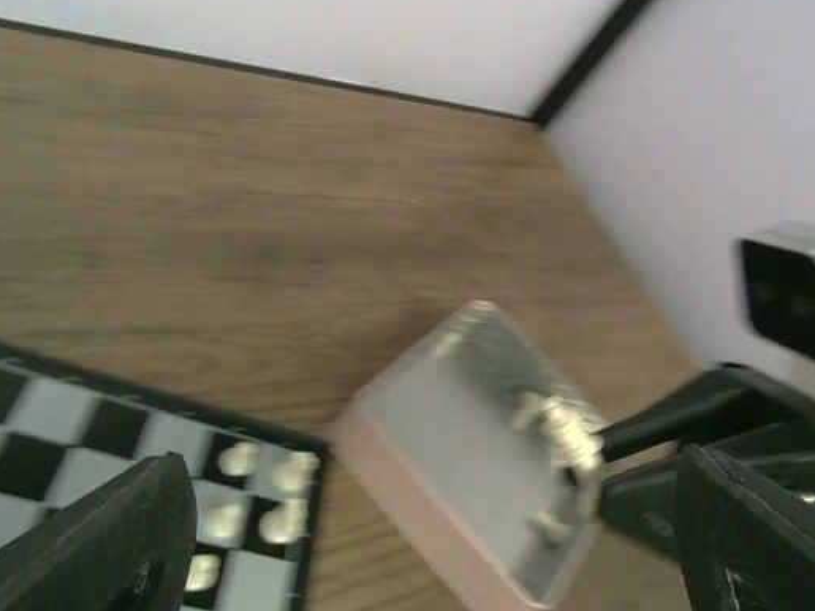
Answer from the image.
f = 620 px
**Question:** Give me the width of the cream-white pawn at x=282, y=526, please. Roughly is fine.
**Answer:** 3 cm, roughly.

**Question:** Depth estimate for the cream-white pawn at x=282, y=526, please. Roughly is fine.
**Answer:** The camera is 35 cm from the cream-white pawn at x=282, y=526.

